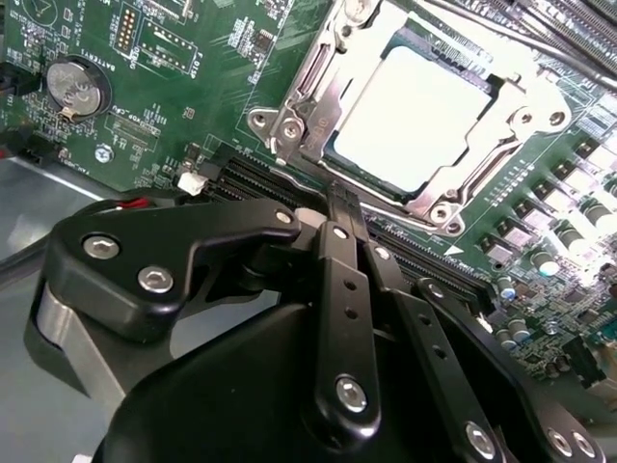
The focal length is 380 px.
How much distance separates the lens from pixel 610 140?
0.457ft

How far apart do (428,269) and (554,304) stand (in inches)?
2.70

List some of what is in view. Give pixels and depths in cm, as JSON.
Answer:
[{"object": "green motherboard", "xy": [217, 106], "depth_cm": 14.6}, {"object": "lowered cpu cover", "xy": [307, 119], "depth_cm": 14.0}]

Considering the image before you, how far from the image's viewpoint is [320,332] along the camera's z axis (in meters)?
0.07

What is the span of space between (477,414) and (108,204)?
0.13 meters

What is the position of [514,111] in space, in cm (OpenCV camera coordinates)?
(7.2, -4.1, 13.1)

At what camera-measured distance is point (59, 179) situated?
0.536ft

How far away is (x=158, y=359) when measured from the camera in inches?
2.72

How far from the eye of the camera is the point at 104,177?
169 mm

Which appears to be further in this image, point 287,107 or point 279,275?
point 287,107

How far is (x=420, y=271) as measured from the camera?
0.18m

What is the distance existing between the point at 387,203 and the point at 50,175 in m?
0.14

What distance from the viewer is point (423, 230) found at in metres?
0.17

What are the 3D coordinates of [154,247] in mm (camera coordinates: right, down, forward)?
(-32, 4, 79)

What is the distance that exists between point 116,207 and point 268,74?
73mm

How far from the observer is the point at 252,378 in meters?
0.07

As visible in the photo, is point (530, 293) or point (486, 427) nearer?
point (486, 427)
